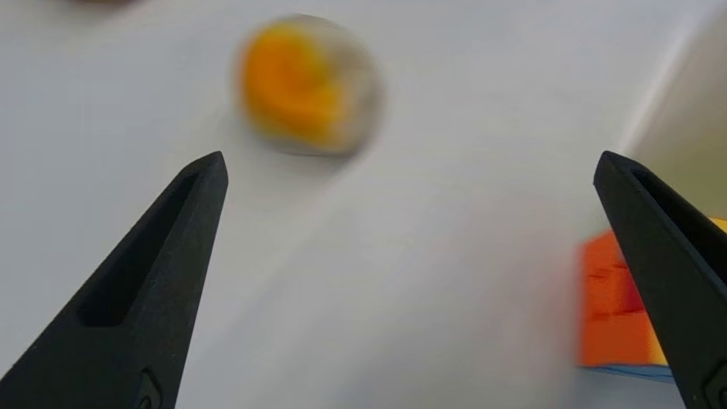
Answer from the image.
The estimated depth of pixel 54,140 from the camera is 0.239 metres.
Between pixel 448,72 and pixel 358,347, the more distant from the lens is pixel 448,72.
In this photo, of pixel 95,49 and pixel 32,295, the more distant one is pixel 95,49.
Measured from the camera, pixel 428,25 is 0.265 metres away.
The depth of pixel 356,80 is 0.213 metres.
